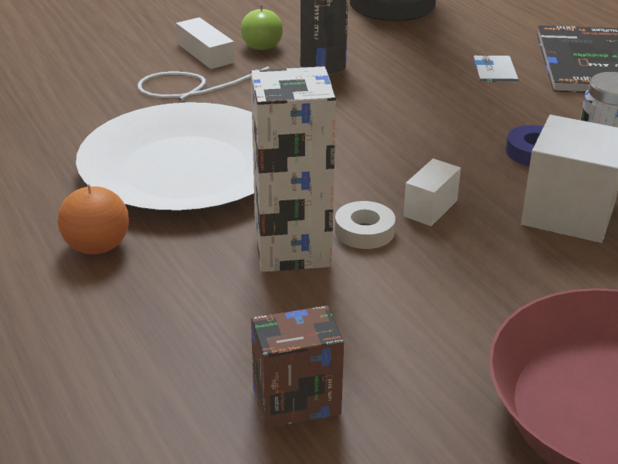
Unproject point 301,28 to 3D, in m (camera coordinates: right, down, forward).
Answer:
(-0.010, -0.284, 1.409)

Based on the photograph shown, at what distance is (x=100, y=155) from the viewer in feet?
3.995

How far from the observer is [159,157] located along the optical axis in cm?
123.6

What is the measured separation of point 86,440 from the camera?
855 millimetres

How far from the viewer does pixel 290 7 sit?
1.641 m

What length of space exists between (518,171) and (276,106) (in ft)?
1.316

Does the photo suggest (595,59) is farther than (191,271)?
Yes

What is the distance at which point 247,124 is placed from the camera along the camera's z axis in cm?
127.8

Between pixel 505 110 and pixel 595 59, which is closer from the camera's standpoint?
pixel 505 110

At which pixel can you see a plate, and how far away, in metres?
(172, 156), 1.238 metres

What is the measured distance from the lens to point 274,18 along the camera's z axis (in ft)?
4.838

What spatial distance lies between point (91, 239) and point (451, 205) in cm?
40.7

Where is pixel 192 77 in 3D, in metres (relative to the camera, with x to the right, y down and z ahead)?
(-0.164, -0.218, 1.426)

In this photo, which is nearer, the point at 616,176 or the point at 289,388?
the point at 289,388

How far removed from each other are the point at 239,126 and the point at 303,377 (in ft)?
1.680

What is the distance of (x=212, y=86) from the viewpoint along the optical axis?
1.405 metres

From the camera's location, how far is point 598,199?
1072 mm

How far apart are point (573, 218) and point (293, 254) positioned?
311 millimetres
